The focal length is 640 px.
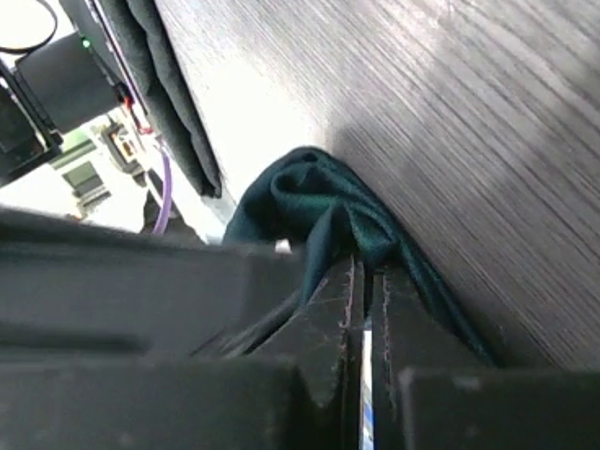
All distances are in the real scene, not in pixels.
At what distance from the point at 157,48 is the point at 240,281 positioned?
0.17m

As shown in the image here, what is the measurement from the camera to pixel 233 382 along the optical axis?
0.116 feet

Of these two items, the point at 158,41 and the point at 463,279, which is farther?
the point at 158,41

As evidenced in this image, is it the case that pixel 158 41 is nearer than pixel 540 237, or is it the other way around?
pixel 540 237

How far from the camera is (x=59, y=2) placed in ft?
1.61

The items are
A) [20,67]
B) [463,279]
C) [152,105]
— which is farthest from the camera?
[20,67]

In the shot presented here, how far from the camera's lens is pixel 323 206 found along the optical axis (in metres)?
0.15

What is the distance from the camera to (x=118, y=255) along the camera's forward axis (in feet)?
0.46

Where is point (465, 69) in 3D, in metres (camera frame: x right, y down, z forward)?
(0.022, -0.020, 0.081)

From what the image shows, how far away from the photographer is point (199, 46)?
0.22m

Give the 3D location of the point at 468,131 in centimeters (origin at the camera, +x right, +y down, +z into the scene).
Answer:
(2.4, -1.3, 8.9)

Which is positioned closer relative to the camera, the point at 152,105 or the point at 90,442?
the point at 90,442

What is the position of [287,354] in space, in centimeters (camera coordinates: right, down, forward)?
(-0.1, 1.7, 8.8)

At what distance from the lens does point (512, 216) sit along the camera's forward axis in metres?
0.09

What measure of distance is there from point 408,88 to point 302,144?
0.254 ft

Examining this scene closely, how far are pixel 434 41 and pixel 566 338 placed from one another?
5.1 centimetres

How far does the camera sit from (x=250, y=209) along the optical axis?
0.528 ft

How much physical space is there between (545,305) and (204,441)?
0.255 feet

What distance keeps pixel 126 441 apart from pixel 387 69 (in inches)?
3.16

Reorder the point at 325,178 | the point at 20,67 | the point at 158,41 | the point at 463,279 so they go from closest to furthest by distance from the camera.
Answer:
1. the point at 463,279
2. the point at 325,178
3. the point at 158,41
4. the point at 20,67

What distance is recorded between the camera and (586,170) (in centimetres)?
6.9

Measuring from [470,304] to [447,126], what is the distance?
4.8cm

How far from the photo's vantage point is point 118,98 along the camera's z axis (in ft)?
1.62
